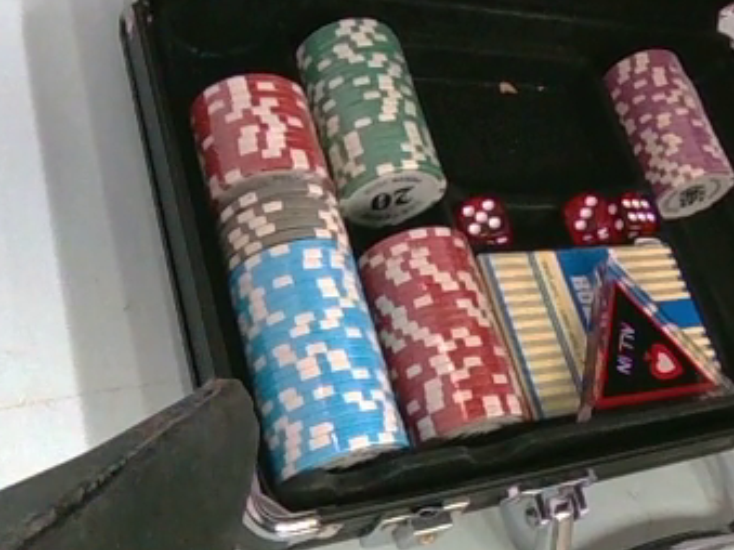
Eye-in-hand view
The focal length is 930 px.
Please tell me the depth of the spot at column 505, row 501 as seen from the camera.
approx. 28.7 cm

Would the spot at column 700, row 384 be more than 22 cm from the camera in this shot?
yes

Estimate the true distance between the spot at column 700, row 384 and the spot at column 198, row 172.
approx. 19.0 cm

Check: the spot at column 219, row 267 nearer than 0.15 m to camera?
no

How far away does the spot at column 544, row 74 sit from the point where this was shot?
approx. 41.6 cm

